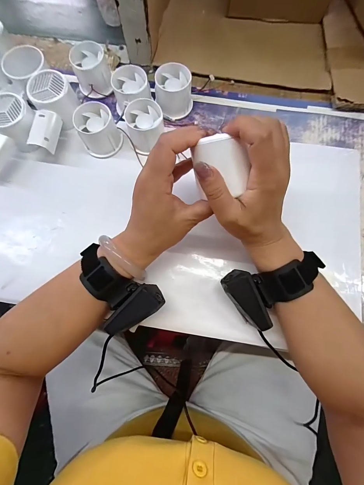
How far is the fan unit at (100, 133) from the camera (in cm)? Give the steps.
Opposite edges: (84, 103), (111, 156)
Physical size: about 8.6 cm
Size in the image = sqrt((111 - 84)^2 + (156 - 103)^2) = 59 px
Focal length: about 240 px
Depth = focal length * physical size / size in the image = 240 * 8.6 / 59 = 35.0 cm
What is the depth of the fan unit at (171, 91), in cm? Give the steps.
Opposite edges: (172, 62), (175, 120)
Physical size: about 8.7 cm
Size in the image = sqrt((175 - 172)^2 + (120 - 62)^2) = 58 px
Depth = focal length * physical size / size in the image = 240 * 8.7 / 58 = 36.0 cm
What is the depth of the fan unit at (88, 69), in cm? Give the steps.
Opposite edges: (81, 41), (100, 97)
Physical size: about 9.2 cm
Size in the image = sqrt((100 - 81)^2 + (97 - 41)^2) = 59 px
Depth = focal length * physical size / size in the image = 240 * 9.2 / 59 = 37.4 cm
